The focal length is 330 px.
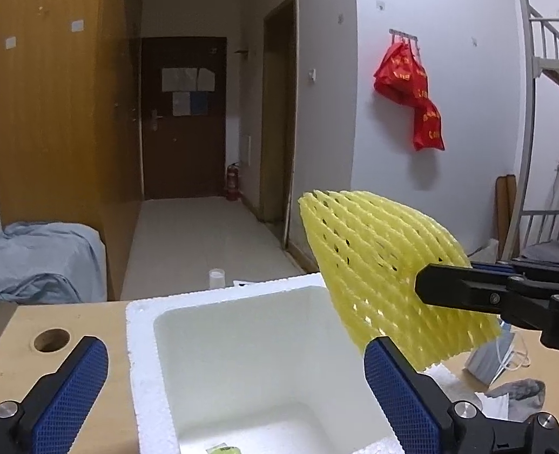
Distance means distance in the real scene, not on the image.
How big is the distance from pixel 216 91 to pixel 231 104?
10.23 inches

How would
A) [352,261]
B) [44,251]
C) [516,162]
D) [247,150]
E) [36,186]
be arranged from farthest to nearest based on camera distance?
[247,150] → [516,162] → [36,186] → [44,251] → [352,261]

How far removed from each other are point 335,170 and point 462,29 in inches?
53.01

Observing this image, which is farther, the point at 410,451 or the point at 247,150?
the point at 247,150

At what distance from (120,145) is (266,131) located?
1369mm

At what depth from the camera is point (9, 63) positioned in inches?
41.39

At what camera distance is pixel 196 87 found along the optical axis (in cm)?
369.7

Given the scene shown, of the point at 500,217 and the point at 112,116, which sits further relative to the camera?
the point at 500,217

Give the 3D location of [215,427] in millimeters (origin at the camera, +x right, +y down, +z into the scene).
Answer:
(-56, 190, 271)

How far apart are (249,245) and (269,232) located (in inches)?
15.42

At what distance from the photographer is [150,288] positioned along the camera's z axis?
77.87 inches

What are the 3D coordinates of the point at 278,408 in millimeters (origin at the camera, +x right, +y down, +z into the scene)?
(3, 181, 299)

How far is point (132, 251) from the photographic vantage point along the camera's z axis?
246.5 cm

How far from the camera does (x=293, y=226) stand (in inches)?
100.16

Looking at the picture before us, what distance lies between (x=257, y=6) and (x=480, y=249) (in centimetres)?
301.0

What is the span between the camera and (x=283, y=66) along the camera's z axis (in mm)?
2549

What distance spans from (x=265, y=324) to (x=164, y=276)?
2.042 meters

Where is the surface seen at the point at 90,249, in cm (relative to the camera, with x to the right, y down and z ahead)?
(-86.7, 9.8, 135.6)

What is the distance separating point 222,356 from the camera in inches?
9.67

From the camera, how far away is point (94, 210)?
1445mm

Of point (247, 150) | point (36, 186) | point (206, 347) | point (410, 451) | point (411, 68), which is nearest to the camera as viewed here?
point (410, 451)

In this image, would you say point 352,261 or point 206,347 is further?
point 206,347

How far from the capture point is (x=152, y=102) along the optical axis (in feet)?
11.764
